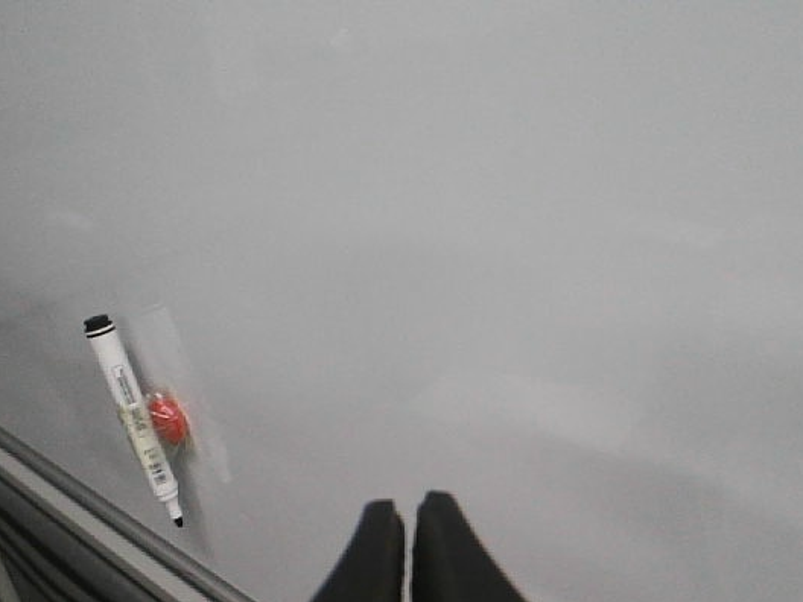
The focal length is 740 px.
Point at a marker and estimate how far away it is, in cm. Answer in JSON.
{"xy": [99, 327], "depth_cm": 40.2}
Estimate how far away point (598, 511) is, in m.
0.267
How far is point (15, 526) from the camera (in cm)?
76.5
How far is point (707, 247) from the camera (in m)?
0.202
